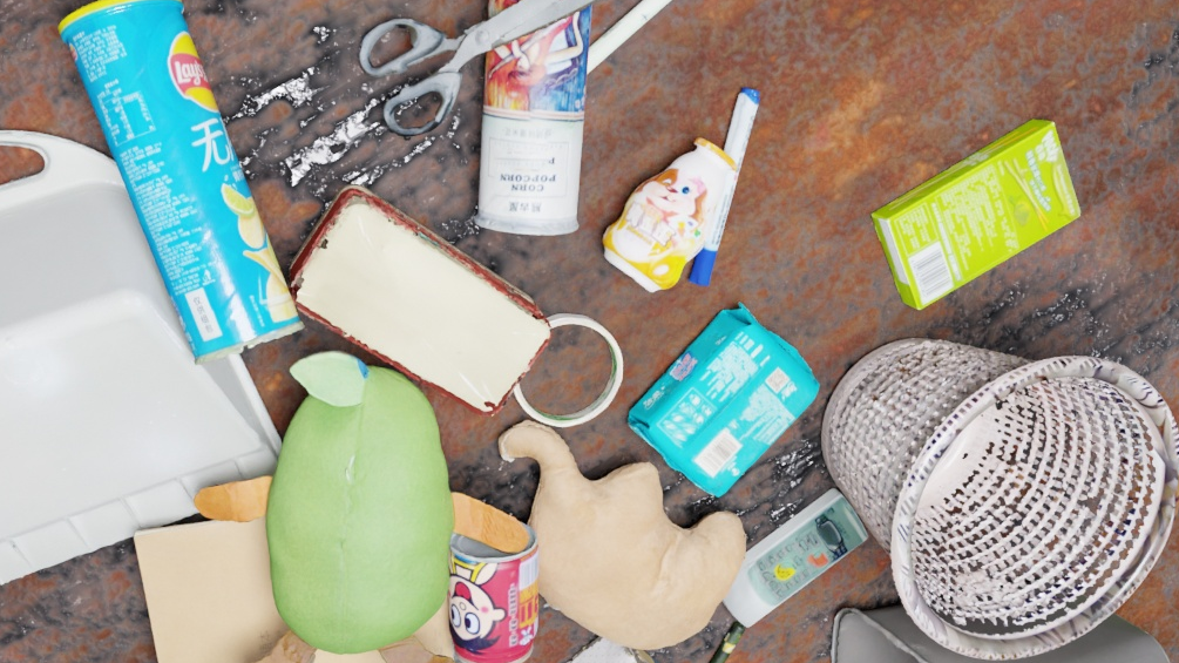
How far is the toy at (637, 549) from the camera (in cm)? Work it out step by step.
Edges: (497, 441), (733, 584)
Actual span ≈ 21.2 cm
Span in the image = √((733 − 497)² + (584 − 441)²) = 276 px
Focal length ≈ 1080 px
Distance from the camera = focal length × actual span ÷ span in the image = 1080 × 21.2 ÷ 276 = 83.0 cm
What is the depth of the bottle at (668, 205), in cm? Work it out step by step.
Edges: (720, 147), (627, 276)
Actual span ≈ 11.2 cm
Span in the image = √((720 − 627)² + (276 − 147)²) = 159 px
Distance from the camera = focal length × actual span ÷ span in the image = 1080 × 11.2 ÷ 159 = 76.1 cm
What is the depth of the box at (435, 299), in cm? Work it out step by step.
Edges: (309, 236), (522, 377)
Actual span ≈ 17.3 cm
Span in the image = √((522 − 309)² + (377 − 236)²) = 255 px
Distance from the camera = focal length × actual span ÷ span in the image = 1080 × 17.3 ÷ 255 = 73.3 cm
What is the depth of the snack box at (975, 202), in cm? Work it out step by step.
Edges: (888, 264), (1065, 160)
Actual span ≈ 16.2 cm
Span in the image = √((1065 − 888)² + (264 − 160)²) = 205 px
Distance from the camera = focal length × actual span ÷ span in the image = 1080 × 16.2 ÷ 205 = 85.3 cm
